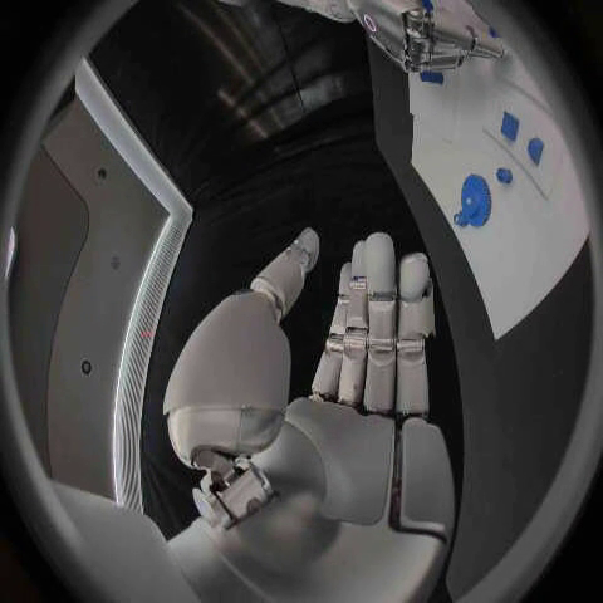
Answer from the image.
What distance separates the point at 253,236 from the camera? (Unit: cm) 99.1 centimeters
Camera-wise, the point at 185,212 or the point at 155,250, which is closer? the point at 155,250
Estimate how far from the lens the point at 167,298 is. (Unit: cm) 124.3 centimeters
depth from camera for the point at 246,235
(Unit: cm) 101.9 centimeters
